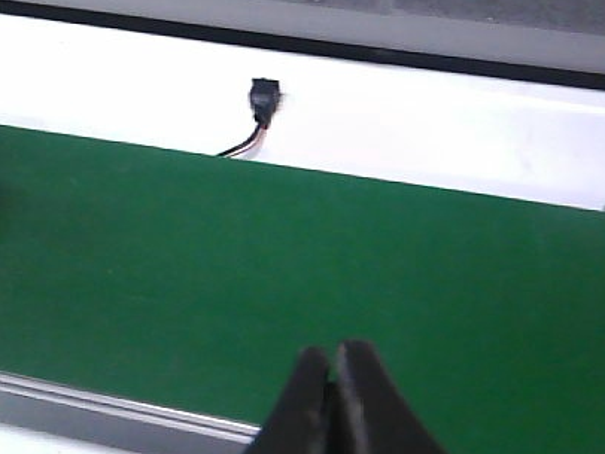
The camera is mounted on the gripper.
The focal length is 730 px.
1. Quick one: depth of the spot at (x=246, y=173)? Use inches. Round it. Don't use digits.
sixteen inches
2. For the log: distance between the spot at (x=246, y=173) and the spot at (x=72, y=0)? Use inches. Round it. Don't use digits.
twelve inches
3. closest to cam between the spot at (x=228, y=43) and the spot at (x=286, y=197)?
the spot at (x=286, y=197)
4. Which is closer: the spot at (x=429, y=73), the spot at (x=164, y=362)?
the spot at (x=164, y=362)
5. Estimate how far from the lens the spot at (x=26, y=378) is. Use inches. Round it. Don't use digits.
fourteen inches
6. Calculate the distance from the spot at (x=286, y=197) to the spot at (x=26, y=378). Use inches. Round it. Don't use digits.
six inches
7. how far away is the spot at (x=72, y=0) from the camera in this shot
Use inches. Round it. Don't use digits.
twenty-four inches
